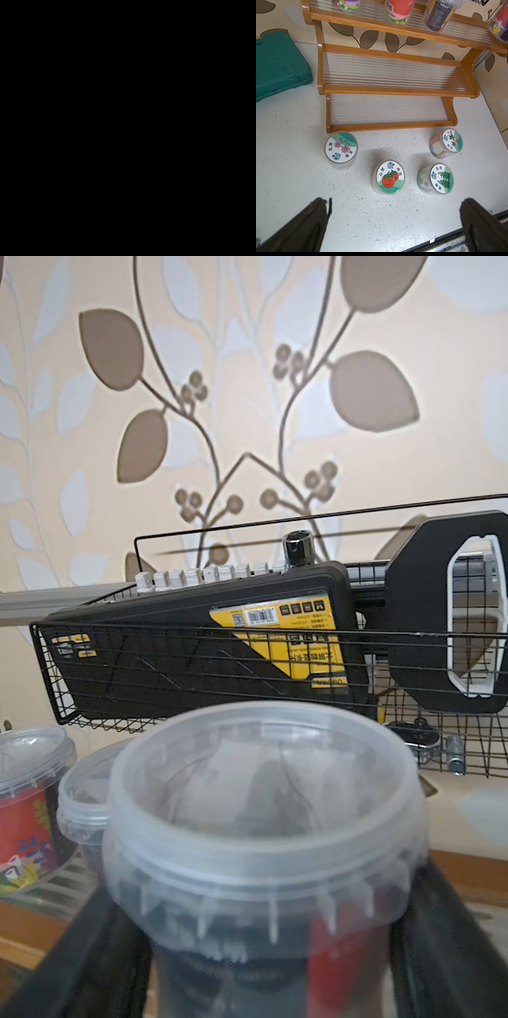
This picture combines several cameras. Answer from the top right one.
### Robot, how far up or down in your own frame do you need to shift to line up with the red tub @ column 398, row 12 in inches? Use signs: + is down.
-5.8

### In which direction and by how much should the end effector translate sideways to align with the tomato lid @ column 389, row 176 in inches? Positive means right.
-0.5

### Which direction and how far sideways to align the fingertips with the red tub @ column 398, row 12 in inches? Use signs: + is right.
+0.2

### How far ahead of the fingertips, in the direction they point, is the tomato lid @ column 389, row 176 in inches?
8.2

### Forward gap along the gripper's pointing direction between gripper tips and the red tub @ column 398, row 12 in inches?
10.6

